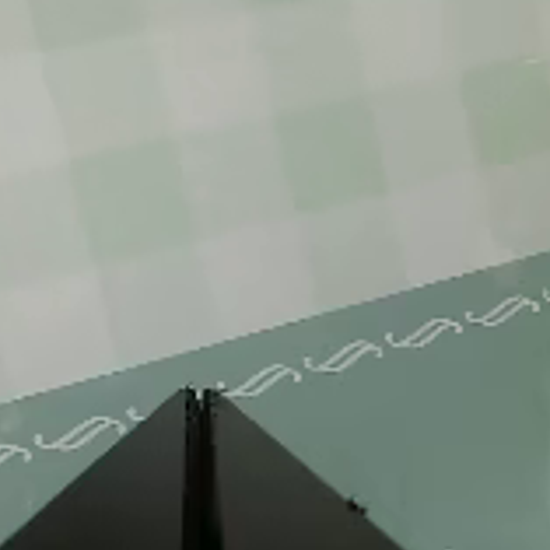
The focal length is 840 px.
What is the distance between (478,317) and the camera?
34.6 cm

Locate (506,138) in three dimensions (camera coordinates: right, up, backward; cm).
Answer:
(9.2, 5.5, -34.6)

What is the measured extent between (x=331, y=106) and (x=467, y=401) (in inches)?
5.12

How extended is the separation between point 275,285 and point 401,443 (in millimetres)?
82

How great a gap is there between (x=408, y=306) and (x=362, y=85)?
3.46 inches

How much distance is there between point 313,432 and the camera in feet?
1.07

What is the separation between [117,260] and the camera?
0.30 meters

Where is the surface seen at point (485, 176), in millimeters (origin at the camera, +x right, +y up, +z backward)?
(84, 39, -345)

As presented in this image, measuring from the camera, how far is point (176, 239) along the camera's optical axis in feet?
1.02

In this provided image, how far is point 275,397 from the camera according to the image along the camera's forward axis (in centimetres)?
32.3

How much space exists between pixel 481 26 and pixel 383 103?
0.05 metres

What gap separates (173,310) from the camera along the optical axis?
0.31 metres

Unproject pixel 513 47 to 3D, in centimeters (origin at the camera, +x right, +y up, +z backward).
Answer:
(9.5, 9.1, -34.5)

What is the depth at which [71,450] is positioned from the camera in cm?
30.1

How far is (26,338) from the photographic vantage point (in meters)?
0.30

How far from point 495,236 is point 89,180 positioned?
16.3cm

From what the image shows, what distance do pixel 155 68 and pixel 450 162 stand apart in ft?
0.40

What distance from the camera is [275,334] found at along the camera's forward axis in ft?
1.06
